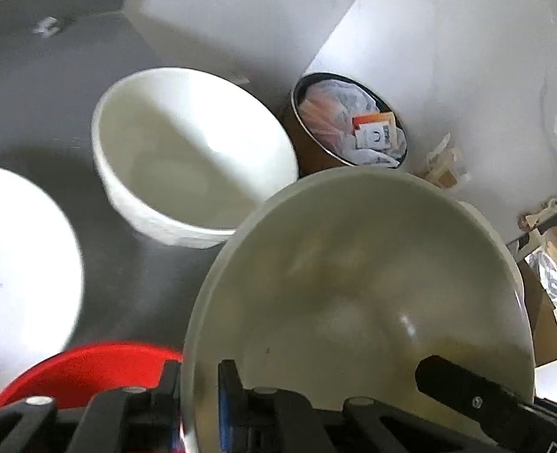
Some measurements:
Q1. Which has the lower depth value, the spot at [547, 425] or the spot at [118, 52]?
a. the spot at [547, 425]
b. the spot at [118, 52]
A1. a

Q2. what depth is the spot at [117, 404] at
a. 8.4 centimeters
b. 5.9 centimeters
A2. a

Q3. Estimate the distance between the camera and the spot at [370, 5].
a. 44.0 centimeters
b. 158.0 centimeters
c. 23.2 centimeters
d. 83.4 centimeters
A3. d

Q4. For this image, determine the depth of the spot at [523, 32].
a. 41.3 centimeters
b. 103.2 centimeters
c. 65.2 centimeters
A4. c

